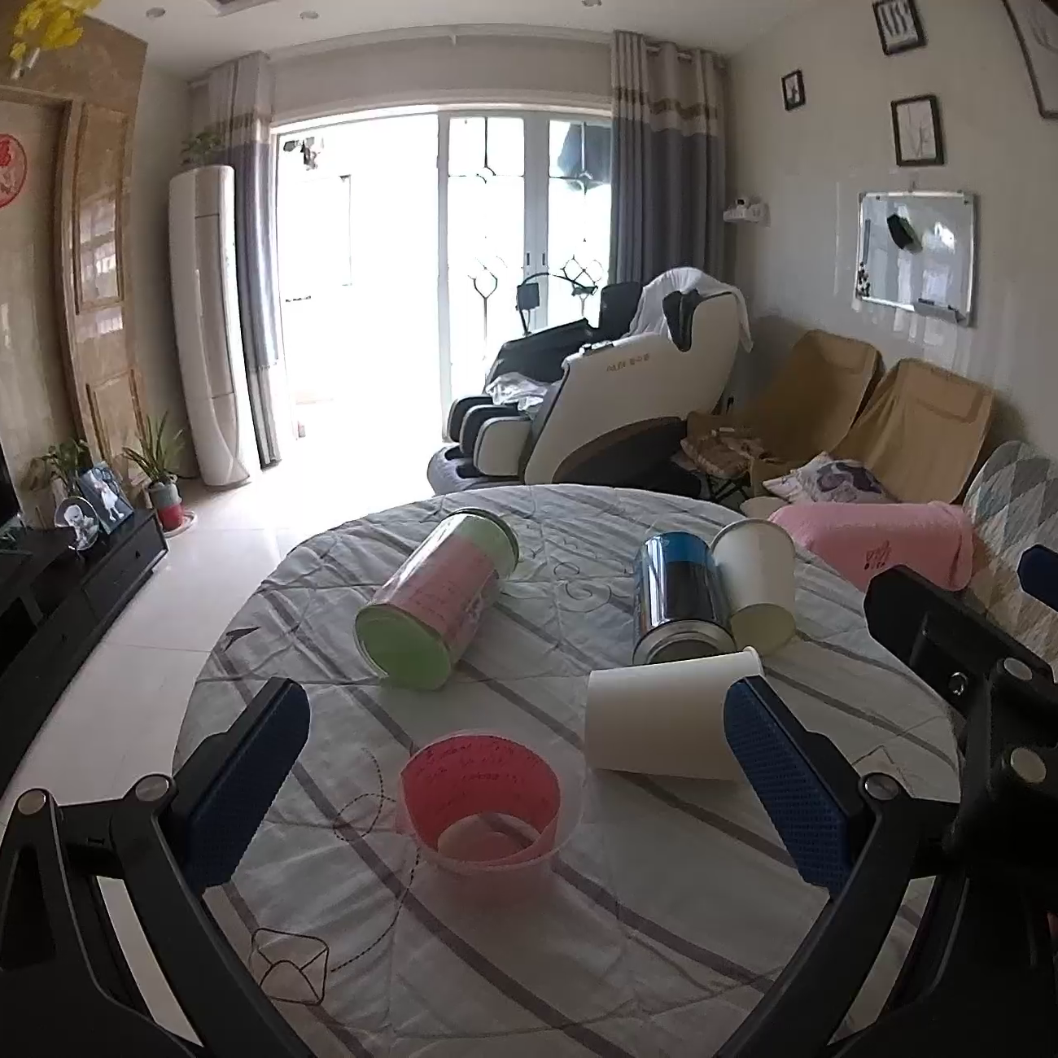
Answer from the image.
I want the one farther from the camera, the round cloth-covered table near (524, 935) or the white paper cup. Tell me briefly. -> The white paper cup, it's more distant.
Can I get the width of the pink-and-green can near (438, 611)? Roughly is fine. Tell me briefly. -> Best guess: 6 cm.
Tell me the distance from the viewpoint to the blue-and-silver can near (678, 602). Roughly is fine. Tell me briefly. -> The blue-and-silver can near (678, 602) sits about 29 cm away.
